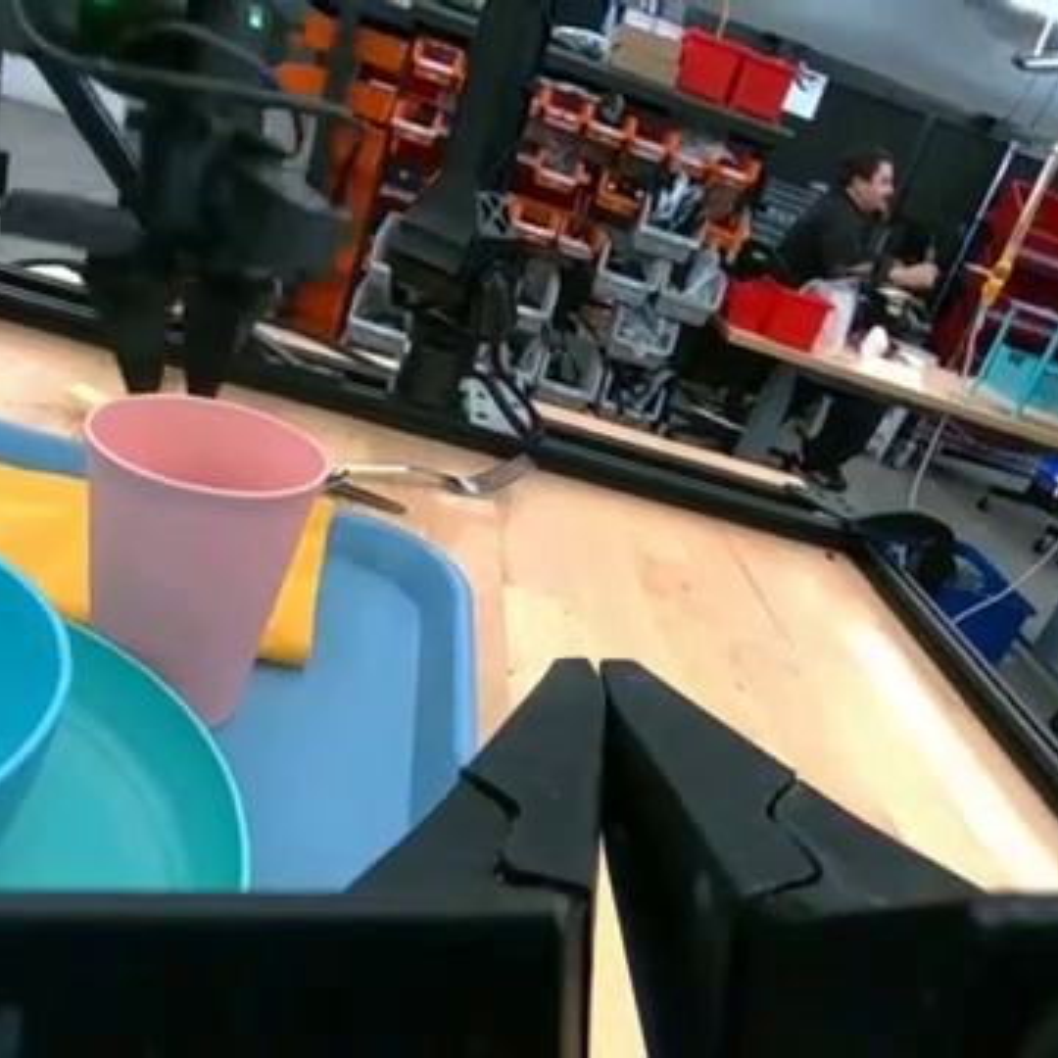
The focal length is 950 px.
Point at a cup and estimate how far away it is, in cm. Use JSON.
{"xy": [236, 515], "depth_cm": 29.7}
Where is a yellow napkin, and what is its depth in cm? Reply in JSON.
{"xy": [13, 509], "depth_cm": 43.6}
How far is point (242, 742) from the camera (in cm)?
36.0
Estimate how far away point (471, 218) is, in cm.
65.4
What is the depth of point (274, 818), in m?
0.33
